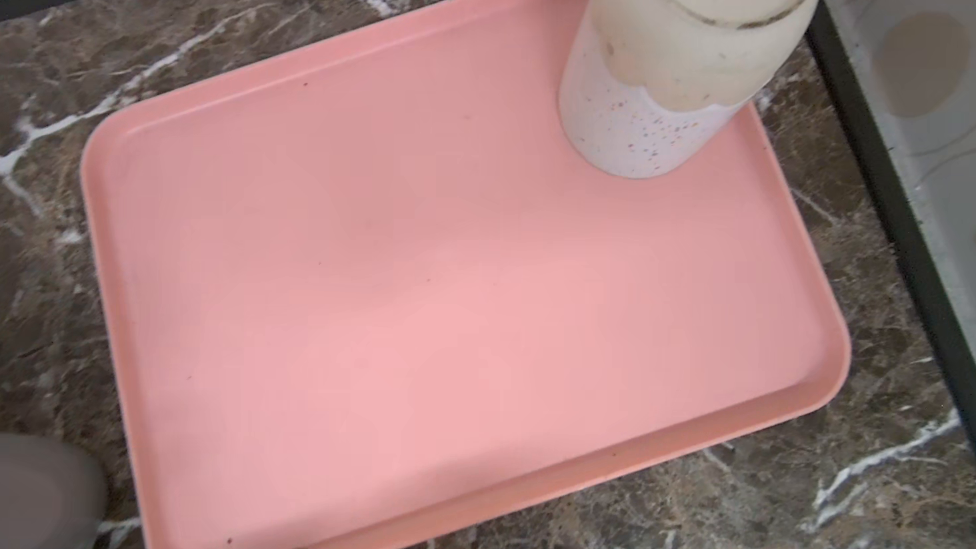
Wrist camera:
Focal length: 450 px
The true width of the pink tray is 27 cm.
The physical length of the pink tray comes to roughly 38 cm.
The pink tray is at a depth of 25 cm.
